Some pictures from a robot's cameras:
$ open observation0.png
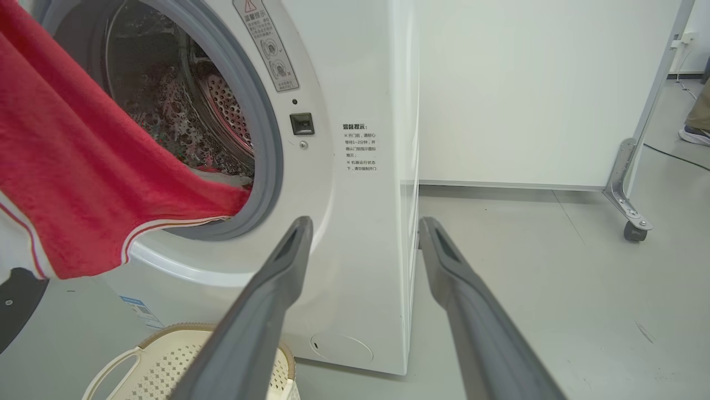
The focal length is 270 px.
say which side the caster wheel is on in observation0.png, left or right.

right

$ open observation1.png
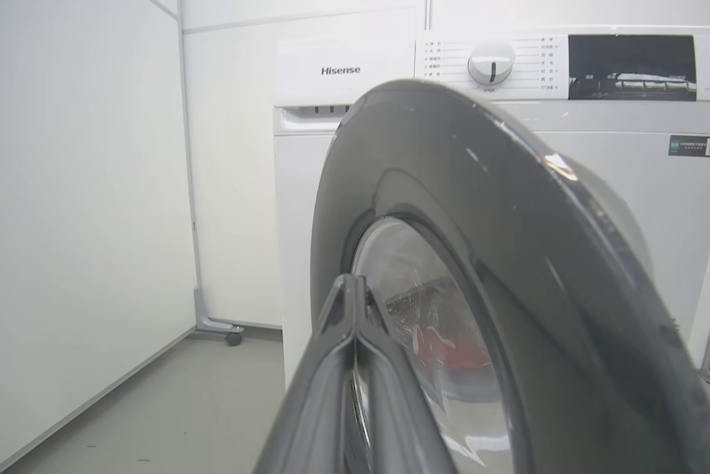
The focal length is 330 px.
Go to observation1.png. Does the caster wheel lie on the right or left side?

left

